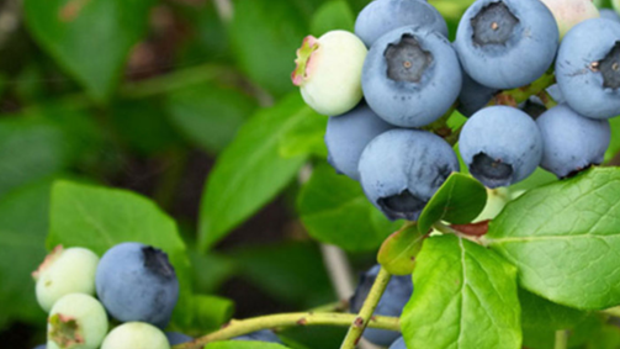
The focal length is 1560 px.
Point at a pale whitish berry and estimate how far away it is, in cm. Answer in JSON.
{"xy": [330, 72], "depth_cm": 23.6}
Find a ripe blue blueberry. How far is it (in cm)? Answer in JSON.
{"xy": [507, 40], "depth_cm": 23.1}
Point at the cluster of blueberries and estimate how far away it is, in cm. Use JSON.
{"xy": [499, 77], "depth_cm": 23.3}
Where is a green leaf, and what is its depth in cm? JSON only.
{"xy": [603, 237], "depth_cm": 24.0}
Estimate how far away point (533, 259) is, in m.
0.24
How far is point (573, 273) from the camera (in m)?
0.24
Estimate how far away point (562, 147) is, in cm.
23.9
